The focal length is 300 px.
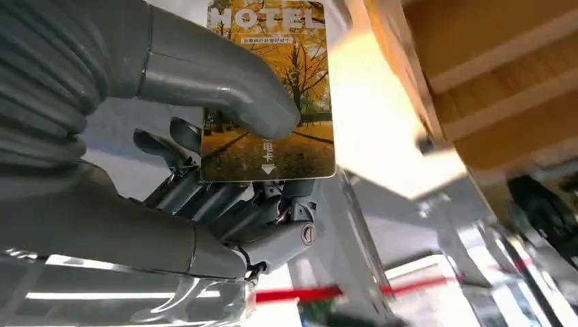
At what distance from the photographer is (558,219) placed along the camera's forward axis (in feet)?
5.266

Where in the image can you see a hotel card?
(311, 75)
